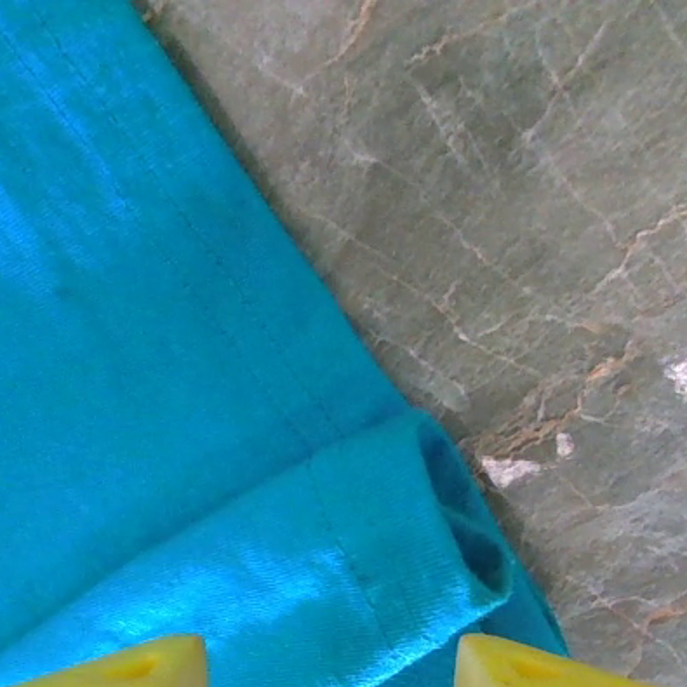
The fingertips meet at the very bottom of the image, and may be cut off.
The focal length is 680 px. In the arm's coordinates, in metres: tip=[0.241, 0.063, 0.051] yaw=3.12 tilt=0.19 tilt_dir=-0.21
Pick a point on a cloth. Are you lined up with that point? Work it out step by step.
Cloth: at (82, 421)
Where the gripper would land: (352, 589)
Error right in the picture: about -0.053 m
Error up in the picture: about 0.017 m
Picture right, in the arm's axes = (cos(yaw), sin(yaw)) = (cos(3.12), sin(3.12)) = (-1.000, 0.022)
Picture up, in the arm's axes = (-sin(yaw), cos(yaw)) = (-0.022, -1.000)
Move = error right * picture right + error up * picture up = -0.053 * (-1.000, 0.022) + 0.017 * (-0.022, -1.000) = (0.053, -0.018) m
Target = tip + move = (0.241, 0.063) + (0.053, -0.018) = (0.294, 0.045) m
Distance to move = sqrt(0.053^2 + (-0.018)^2) = 0.056 m
Lined up (within 0.02 m)? 0.056 >= 0.02, so no
